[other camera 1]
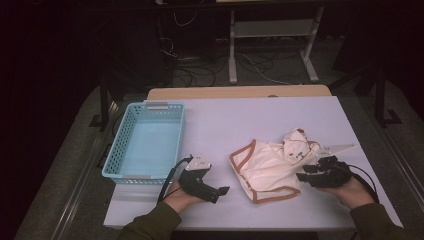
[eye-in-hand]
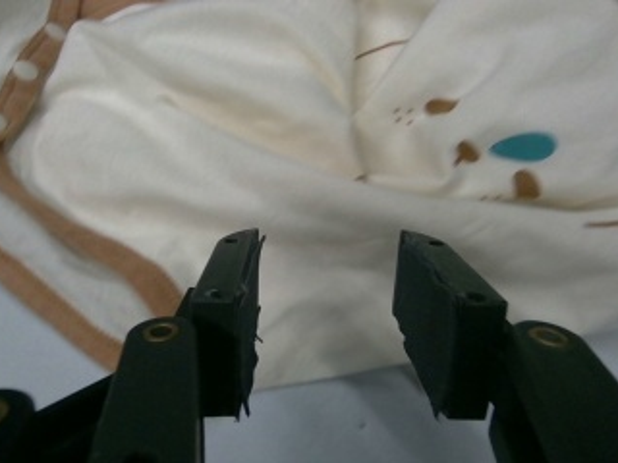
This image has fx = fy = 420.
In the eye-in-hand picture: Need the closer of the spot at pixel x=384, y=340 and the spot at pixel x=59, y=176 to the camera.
the spot at pixel x=384, y=340
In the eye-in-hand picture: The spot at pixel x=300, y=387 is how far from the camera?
129 mm
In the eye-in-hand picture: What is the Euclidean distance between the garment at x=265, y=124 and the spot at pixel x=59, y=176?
85 mm
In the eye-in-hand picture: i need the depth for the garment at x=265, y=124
141 mm
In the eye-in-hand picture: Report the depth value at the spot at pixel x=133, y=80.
162 mm
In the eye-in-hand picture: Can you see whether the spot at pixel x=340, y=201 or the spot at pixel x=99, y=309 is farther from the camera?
the spot at pixel x=99, y=309
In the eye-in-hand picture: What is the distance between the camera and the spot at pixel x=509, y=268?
101 mm
